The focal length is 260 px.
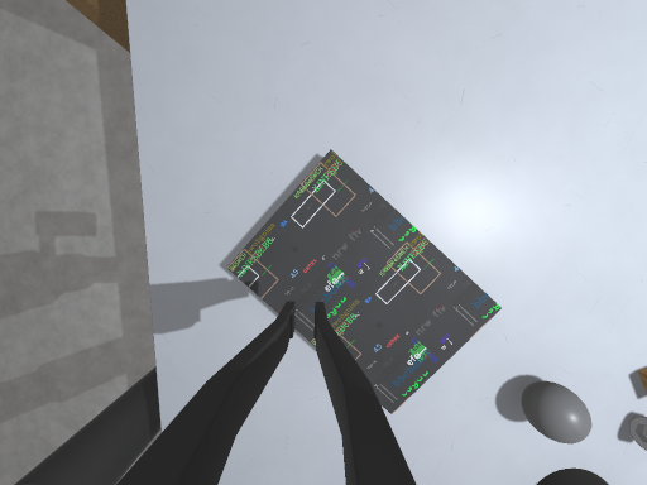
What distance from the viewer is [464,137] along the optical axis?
9.75 inches

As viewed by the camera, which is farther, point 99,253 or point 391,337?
point 99,253

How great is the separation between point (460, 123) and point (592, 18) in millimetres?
146

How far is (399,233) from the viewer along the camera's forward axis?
9.37 inches

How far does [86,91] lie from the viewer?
0.92 metres

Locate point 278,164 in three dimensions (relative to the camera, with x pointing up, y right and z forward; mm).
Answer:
(78, -45, 256)

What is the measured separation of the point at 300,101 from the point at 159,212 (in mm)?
182

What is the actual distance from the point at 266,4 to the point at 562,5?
0.27 meters

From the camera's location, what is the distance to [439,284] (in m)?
0.24

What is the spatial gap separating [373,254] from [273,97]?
18.1cm

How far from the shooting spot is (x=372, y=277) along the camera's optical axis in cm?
24.3

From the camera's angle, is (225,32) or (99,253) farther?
(99,253)

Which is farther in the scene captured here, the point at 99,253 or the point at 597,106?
the point at 99,253

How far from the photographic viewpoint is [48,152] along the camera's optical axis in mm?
943

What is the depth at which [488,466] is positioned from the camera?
10.95 inches

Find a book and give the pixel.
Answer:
[364, 279]

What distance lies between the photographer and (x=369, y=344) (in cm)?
24.9

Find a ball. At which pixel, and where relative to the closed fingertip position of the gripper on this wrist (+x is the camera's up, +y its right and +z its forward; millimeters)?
(556, 412), offset (-104, 217, 64)

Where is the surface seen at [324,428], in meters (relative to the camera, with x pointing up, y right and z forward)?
(-0.204, 0.001, 0.281)
